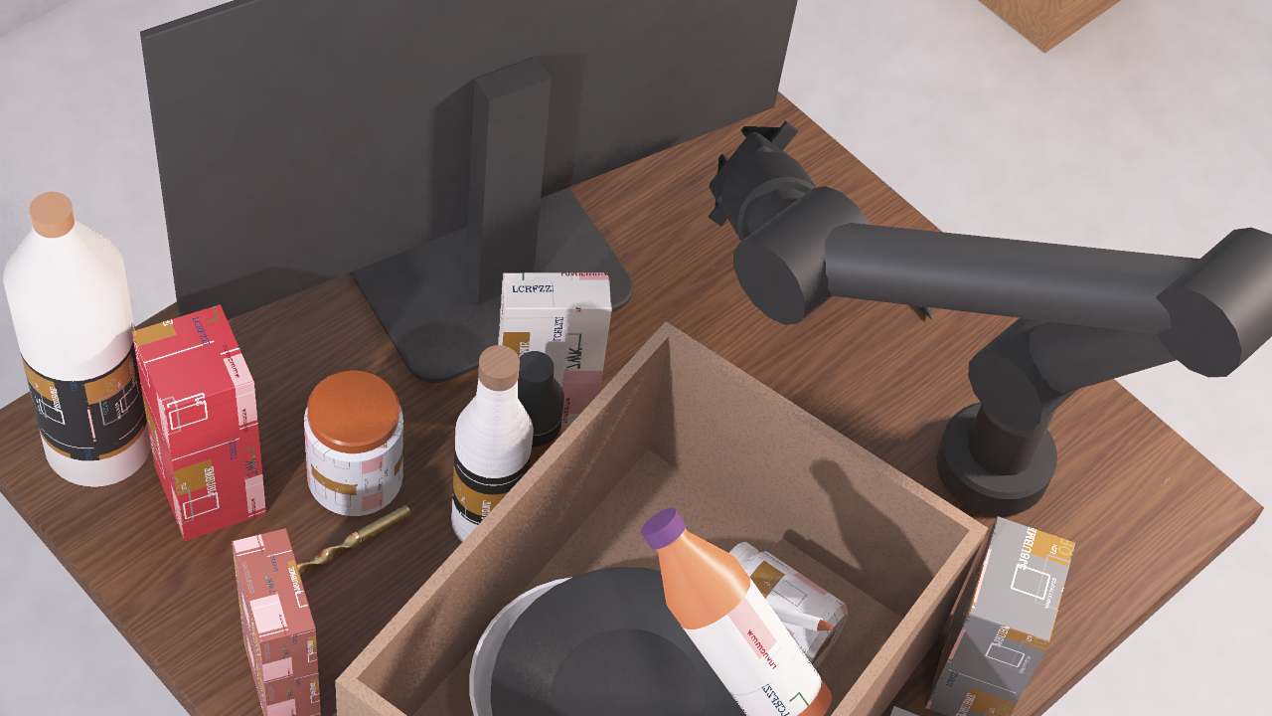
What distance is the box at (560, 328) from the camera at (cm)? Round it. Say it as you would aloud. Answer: one hundred seventy-four centimetres
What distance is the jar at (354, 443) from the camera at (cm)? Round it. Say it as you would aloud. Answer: one hundred seventy centimetres
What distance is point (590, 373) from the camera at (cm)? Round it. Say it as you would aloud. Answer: one hundred eighty centimetres
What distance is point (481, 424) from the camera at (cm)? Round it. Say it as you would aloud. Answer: one hundred sixty-six centimetres
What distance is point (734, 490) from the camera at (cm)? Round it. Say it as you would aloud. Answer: one hundred eighty-one centimetres
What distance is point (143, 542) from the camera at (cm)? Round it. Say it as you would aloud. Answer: one hundred seventy-six centimetres
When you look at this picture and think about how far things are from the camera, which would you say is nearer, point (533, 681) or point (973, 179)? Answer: point (533, 681)
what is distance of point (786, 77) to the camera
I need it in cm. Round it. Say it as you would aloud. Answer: three hundred thirty-one centimetres
